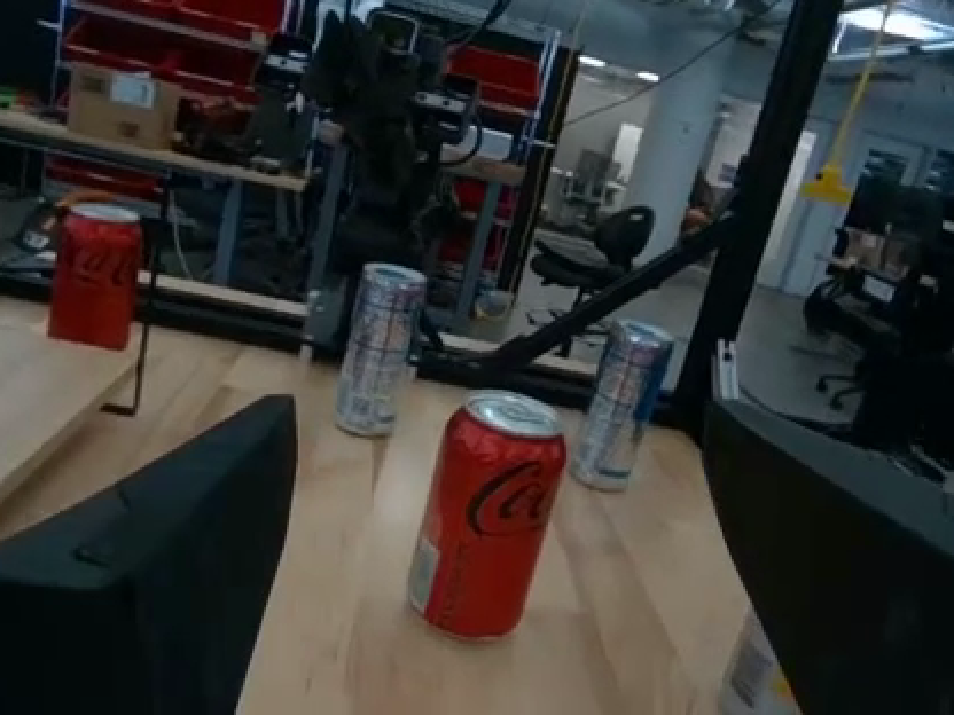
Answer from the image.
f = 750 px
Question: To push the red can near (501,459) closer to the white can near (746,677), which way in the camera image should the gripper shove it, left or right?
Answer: Right

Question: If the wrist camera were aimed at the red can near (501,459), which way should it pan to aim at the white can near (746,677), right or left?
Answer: Right

